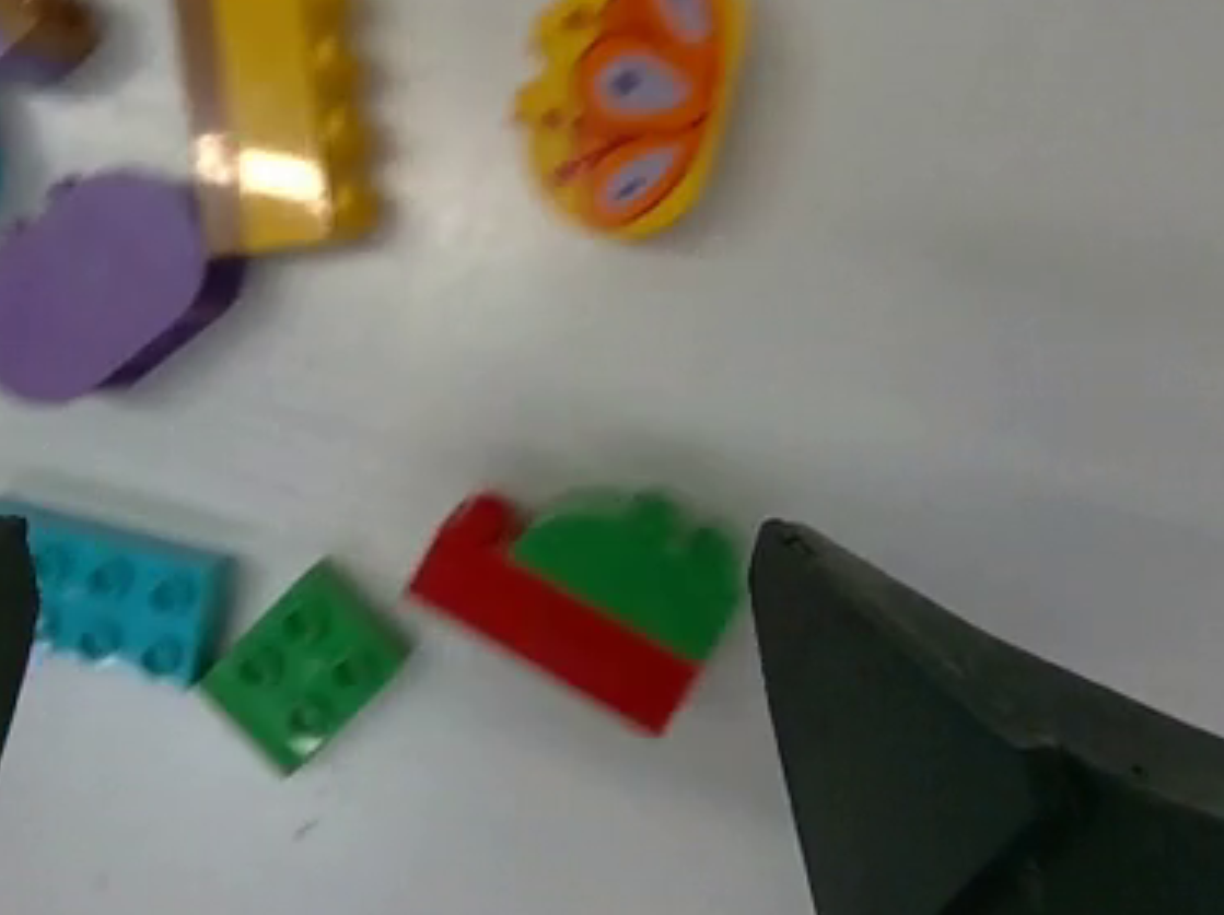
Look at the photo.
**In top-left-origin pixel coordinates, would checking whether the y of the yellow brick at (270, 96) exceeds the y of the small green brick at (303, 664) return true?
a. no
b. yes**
a. no

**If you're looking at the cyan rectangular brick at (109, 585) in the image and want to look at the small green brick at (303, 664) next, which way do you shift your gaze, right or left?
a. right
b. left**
a. right

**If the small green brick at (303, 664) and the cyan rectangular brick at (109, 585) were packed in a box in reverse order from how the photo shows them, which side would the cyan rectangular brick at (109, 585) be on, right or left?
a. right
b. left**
a. right

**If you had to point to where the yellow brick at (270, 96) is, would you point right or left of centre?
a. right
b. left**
b. left

